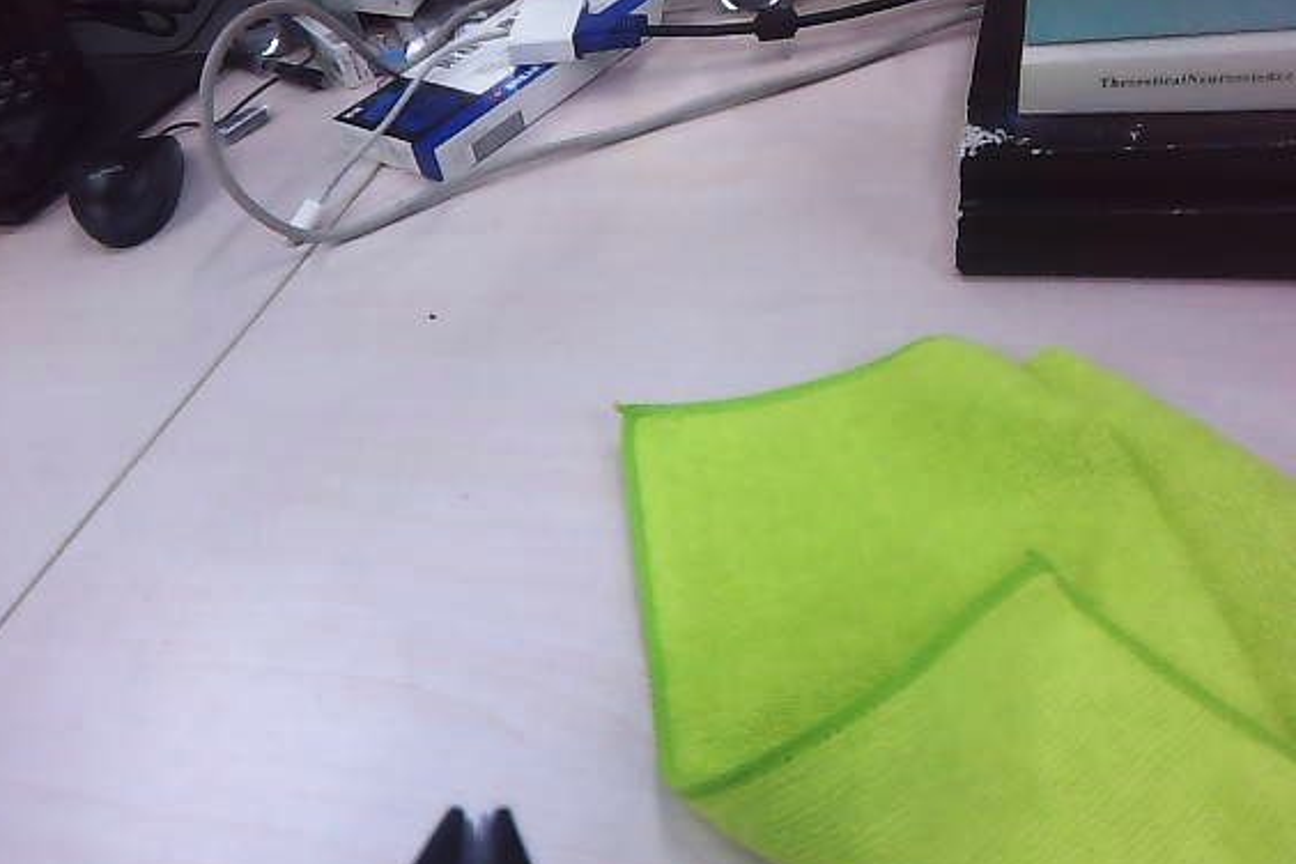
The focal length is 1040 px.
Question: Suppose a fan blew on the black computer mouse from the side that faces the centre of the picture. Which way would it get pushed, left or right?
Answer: left

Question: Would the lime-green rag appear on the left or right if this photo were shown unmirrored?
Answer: right

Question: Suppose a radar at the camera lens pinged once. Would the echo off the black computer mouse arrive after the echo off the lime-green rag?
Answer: yes

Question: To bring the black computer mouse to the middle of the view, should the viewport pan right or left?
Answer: left

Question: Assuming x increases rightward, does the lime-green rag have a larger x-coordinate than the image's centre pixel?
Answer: yes

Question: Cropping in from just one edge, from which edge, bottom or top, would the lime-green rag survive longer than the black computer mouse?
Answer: top

